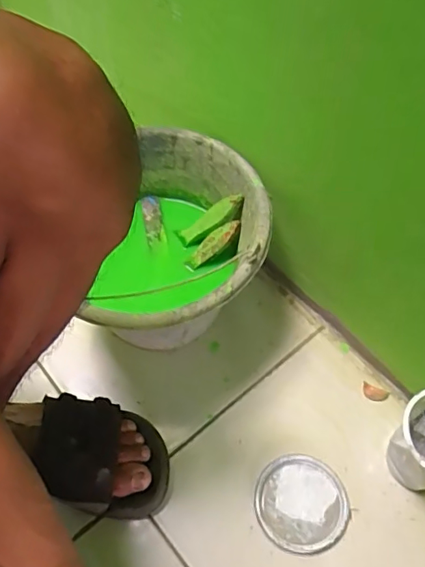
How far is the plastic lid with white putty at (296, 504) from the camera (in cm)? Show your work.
Edges: (300, 454), (300, 554)
Actual span ≈ 10.5 cm
Apparent span = 554 - 454 = 100 px
Focal length ≈ 520 px
Depth = focal length × actual span / apparent span = 520 × 10.5 / 100 = 54.6 cm
